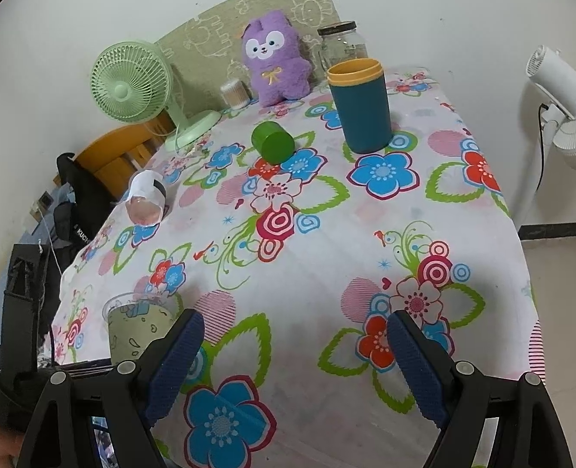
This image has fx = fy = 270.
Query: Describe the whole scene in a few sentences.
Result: A table covered with a white cloth printed with colourful flowers holds several items, including a purple plush toy, a pale green desk fan, a dark teal cup with an orange rim and a small green cylinder. Two dark gripper fingers reach in from the bottom of the view. A wooden chair back and some dark items are off to the left, and a white device stands at the right.
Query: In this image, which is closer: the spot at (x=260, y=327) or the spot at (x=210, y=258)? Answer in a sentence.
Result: Looking at the spot at (x=260, y=327) and the spot at (x=210, y=258), the camera sits closer to the spot at (x=260, y=327).
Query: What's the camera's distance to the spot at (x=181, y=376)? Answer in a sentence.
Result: From where the picture was taken, the spot at (x=181, y=376) is about 3.3 inches away.
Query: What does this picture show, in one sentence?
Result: It shows a robot gripper's view of a table with a flowery cover, with a fan, a plush toy and several containers placed on it.
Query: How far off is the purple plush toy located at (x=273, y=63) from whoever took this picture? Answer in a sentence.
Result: From the viewpoint of this photo, the purple plush toy located at (x=273, y=63) is 18.3 inches away.
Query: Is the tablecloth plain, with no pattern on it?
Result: No, it has a floral pattern.
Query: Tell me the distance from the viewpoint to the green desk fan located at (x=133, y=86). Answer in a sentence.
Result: The picture puts the green desk fan located at (x=133, y=86) at a depth of 16.9 inches.
